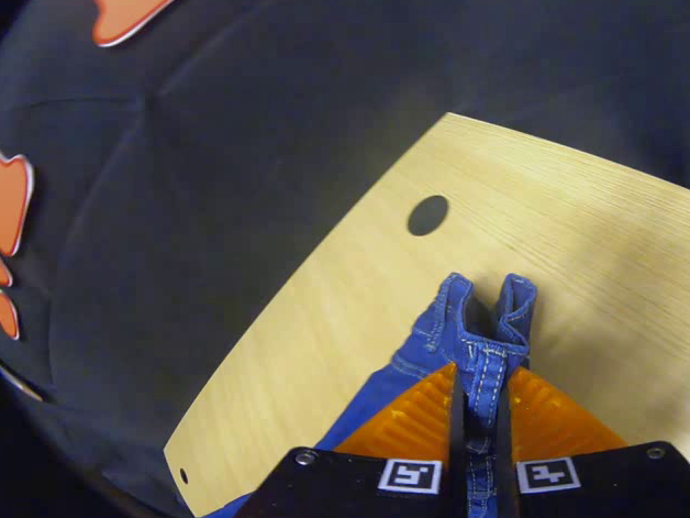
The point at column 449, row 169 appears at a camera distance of 38.6 cm.
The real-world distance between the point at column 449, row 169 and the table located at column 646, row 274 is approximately 26.7 cm.
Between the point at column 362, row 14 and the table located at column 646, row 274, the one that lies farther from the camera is the point at column 362, row 14.
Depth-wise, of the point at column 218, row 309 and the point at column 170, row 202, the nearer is the point at column 170, row 202.
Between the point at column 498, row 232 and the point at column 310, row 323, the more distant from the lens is the point at column 310, row 323.
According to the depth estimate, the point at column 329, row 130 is 43.2 cm from the camera.
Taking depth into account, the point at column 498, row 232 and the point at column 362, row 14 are 33.7 cm apart.
